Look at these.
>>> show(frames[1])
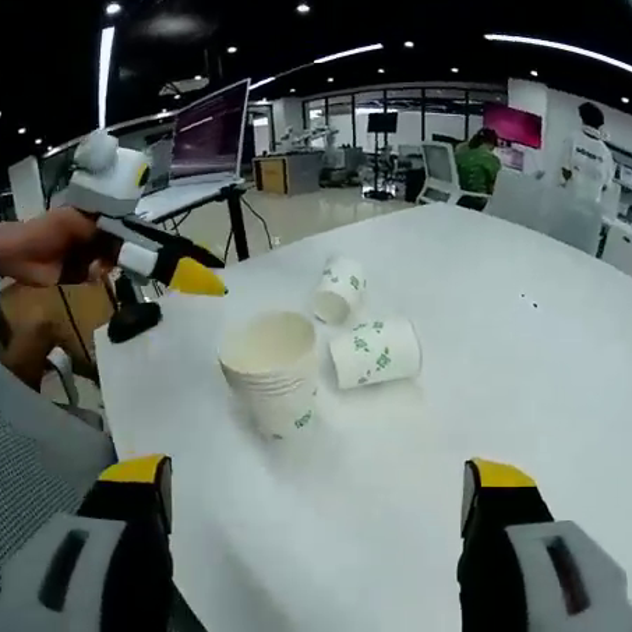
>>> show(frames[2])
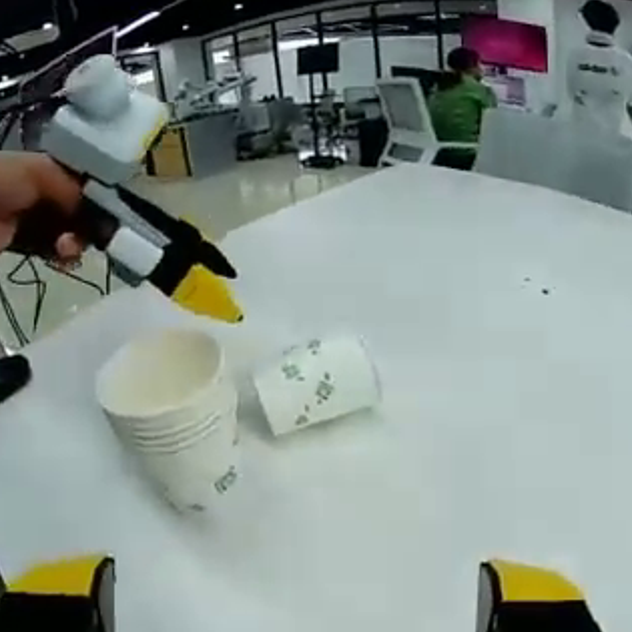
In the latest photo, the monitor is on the right.
